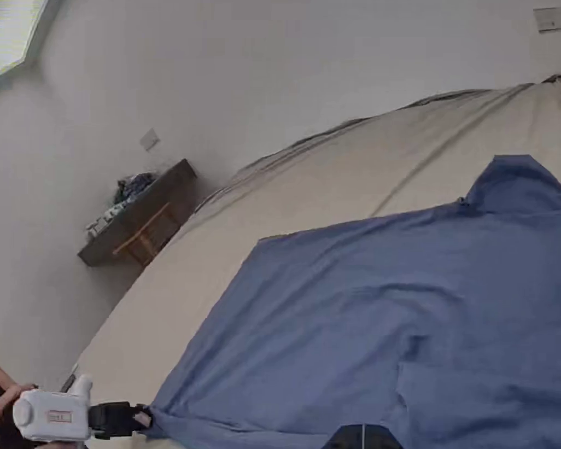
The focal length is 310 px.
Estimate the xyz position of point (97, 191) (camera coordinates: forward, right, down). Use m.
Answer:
(2.338, -1.499, -0.342)

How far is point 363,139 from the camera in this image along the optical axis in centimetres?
107.3

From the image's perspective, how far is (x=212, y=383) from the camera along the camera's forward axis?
44.4 cm

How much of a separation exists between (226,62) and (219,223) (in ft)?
2.855

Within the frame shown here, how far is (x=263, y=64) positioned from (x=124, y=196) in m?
1.267

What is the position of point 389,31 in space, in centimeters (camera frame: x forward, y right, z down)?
(107.7, 36.9, -80.0)

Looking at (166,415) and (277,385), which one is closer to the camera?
(277,385)

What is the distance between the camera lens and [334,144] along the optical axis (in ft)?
3.944

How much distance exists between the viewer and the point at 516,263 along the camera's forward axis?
0.995 ft

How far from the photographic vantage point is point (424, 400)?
0.238 meters

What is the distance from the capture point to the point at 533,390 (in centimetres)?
17.7

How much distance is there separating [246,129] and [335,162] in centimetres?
82.0

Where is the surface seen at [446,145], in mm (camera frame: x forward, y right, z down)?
(697, 397, -218)

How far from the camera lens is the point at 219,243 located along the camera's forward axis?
3.112 feet

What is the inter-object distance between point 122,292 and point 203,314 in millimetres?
2038

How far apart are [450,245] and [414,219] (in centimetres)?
10.7

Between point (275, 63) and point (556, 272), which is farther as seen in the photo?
point (275, 63)

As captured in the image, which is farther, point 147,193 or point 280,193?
point 147,193

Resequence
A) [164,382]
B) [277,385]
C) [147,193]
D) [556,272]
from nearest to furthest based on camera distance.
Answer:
[556,272]
[277,385]
[164,382]
[147,193]

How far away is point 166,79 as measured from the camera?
5.409 ft

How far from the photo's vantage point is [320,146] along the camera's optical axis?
1.266 meters

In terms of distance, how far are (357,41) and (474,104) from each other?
55.3 centimetres

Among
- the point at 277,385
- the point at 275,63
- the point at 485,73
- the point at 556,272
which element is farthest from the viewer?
the point at 275,63
